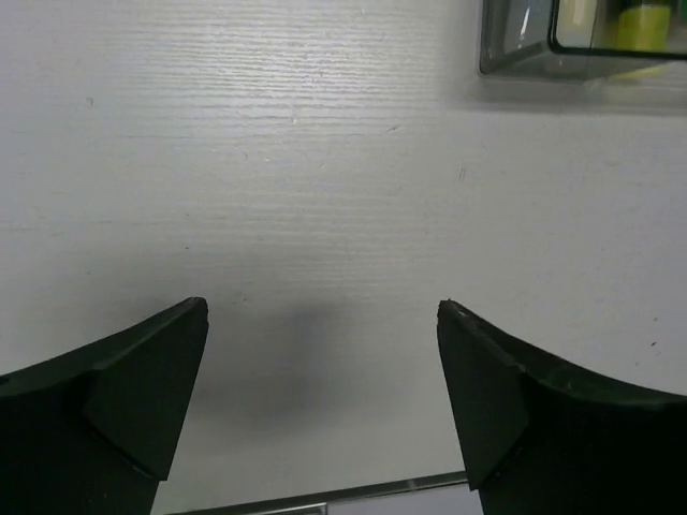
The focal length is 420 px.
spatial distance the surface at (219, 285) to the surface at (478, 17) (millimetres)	202
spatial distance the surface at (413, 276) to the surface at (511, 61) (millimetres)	123
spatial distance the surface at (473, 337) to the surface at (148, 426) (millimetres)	86
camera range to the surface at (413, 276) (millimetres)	251
